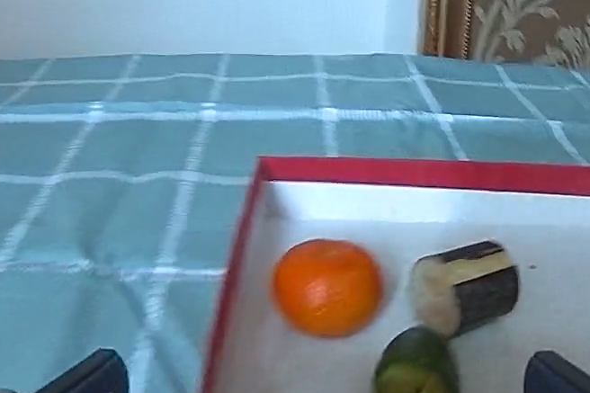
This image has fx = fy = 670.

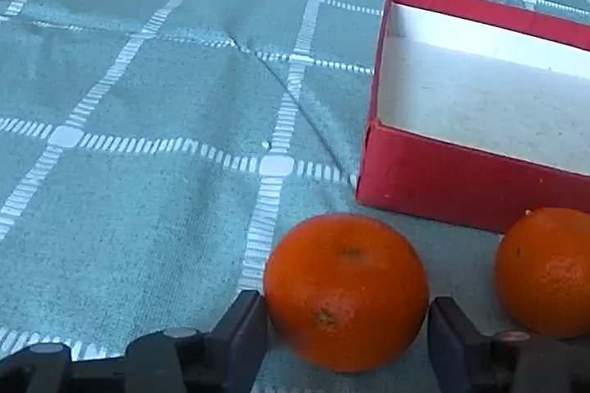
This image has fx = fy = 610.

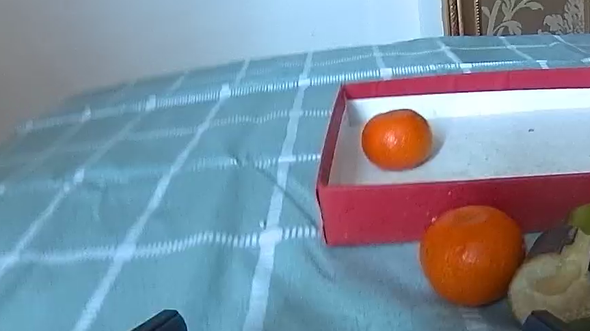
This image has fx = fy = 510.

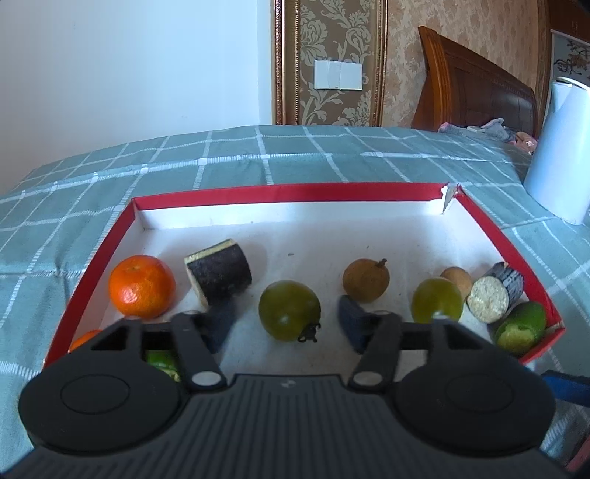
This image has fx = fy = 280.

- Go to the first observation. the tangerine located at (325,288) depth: 10.2 in.
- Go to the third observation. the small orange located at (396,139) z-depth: 12.0 in.
